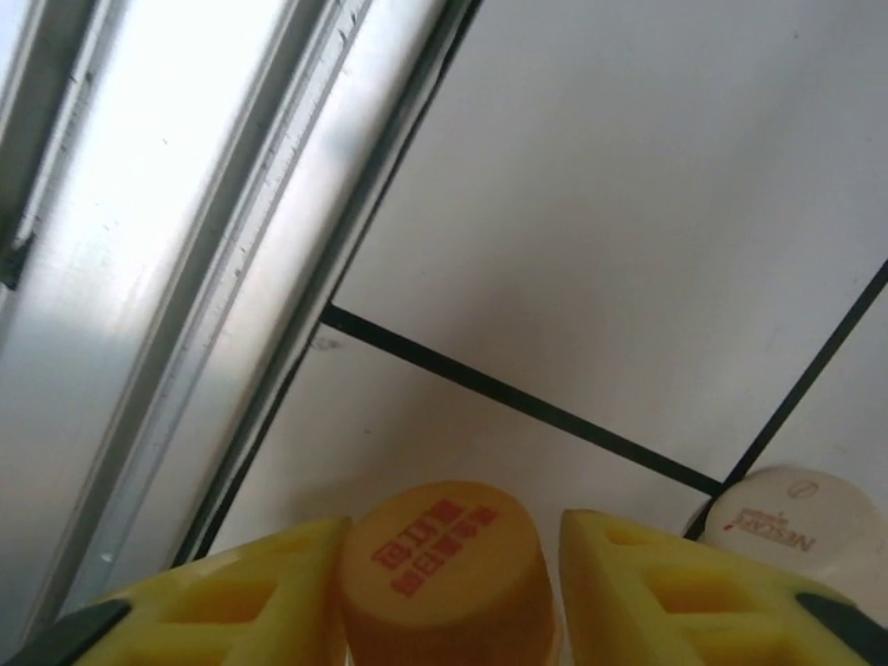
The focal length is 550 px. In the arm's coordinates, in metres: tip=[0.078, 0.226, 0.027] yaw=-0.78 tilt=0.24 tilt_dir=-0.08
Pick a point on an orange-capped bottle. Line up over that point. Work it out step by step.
Orange-capped bottle: pixel (441, 545)
Spot straight below the gripper: (455, 541)
Offset right in the picture ≈ -0.005 m
Offset up in the picture ≈ 0.011 m
Picture right, in the arm's axes = (cos(yaw), sin(yaw)) = (cos(-0.78), sin(-0.78)) = (0.711, -0.703)
Picture up, in the arm's axes = (-sin(yaw), cos(yaw)) = (0.703, 0.711)
Move = offset right · picture right + offset up · picture up = -0.005 · (0.711, -0.703) + 0.011 · (0.703, 0.711) = (0.004, 0.011) m
Goal = tip + move = (0.078, 0.226) + (0.004, 0.011) = (0.082, 0.237) m
Distance to move = √(0.004² + 0.011²) = 0.012 m
Lined up before moving (within 0.02 m)? 0.012 < 0.02, so yes
